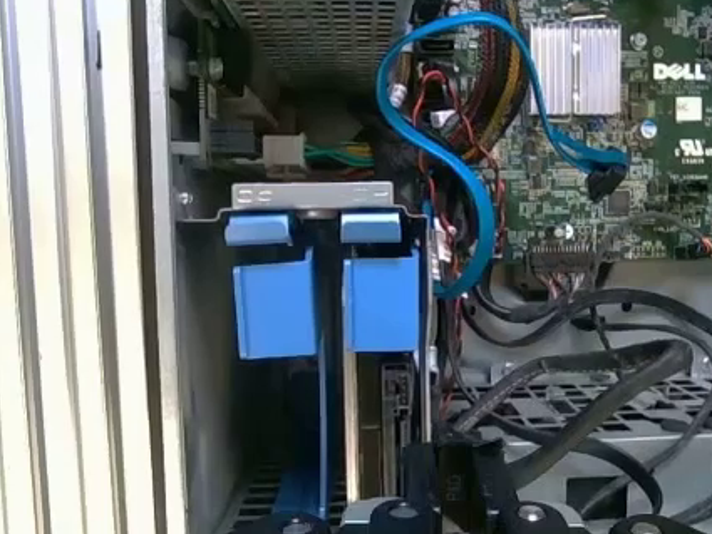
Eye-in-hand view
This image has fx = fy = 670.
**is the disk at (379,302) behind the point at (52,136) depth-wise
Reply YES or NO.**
NO.

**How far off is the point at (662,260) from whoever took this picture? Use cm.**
Approximately 32.1 centimetres.

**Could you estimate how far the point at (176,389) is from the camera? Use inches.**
Approximately 6.9 inches.

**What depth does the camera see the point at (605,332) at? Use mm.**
Approximately 333 millimetres.

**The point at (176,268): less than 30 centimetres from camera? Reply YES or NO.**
YES.

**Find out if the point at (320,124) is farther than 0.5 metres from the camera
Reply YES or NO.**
NO.

